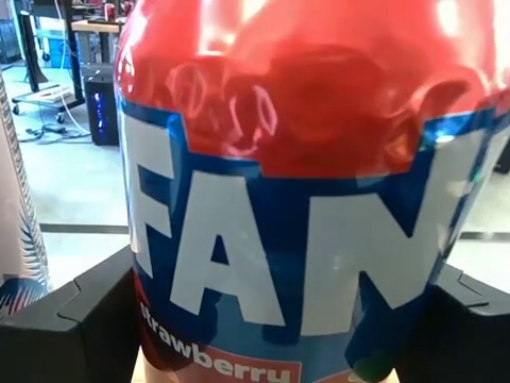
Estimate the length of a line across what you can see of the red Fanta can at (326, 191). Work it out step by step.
True size ~ 6.0 cm
Edge pixels: (126, 191), (478, 191)
Apparent size = 478 - 126 = 352 px
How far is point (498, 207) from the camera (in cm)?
230.4
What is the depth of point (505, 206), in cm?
232.3
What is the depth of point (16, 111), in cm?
332.3
